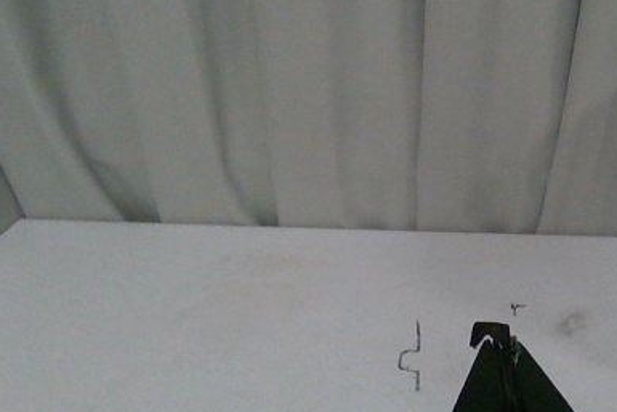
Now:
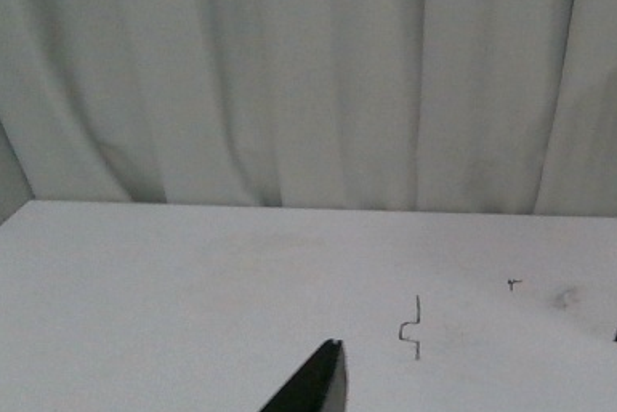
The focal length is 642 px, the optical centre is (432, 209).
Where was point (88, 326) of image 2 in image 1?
[76, 354]
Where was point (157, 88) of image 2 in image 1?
[149, 106]
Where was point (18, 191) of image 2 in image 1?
[7, 210]
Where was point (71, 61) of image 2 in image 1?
[60, 78]
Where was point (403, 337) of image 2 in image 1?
[402, 366]
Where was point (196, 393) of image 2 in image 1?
out of view
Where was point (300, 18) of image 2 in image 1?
[296, 34]
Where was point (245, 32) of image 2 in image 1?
[240, 49]
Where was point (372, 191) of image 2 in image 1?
[371, 210]
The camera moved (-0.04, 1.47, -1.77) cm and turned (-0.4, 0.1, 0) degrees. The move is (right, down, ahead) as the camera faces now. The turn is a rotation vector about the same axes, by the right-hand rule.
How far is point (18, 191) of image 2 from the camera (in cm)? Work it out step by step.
In image 1: (7, 210)
Lens distortion: small
Corrected for the turn = (7, 210) rotated by (0.4, -0.1, 0) degrees = (5, 206)
Disparity in y = 206 - 191 = 15 px
Pixels from centre = 206 - 209 = -3 px
Depth = (focal length · move down - pixels from centre · move ahead) / disparity = (642 · 1.47 - (-3) · (-1.77)) / 15 = (943.74 - 5.31) / 15 = 938.43 / 15 = 62.6 cm
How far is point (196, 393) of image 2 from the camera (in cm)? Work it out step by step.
In image 1: out of view, so can't triangulate
Estimated depth ≈ 44.2 cm
